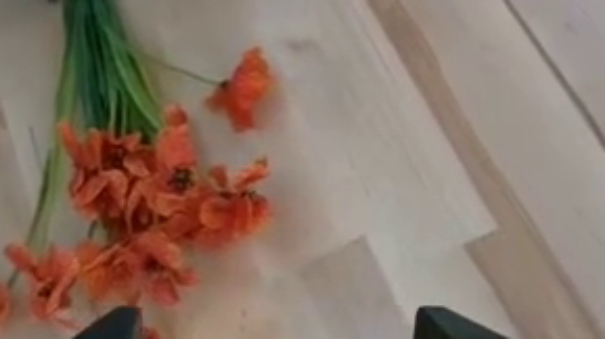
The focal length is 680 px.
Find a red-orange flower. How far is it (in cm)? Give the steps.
Location: (245, 88)
Edges: (228, 116), (269, 66)
Size in the image = sqrt((269 - 228)^2 + (116 - 66)^2) = 65 px
Real size: about 2.7 cm
Depth = focal length * real size / size in the image = 680 * 2.7 / 65 = 28.2 cm
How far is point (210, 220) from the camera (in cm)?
26.0
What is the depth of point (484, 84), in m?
0.254
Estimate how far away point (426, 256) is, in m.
0.248
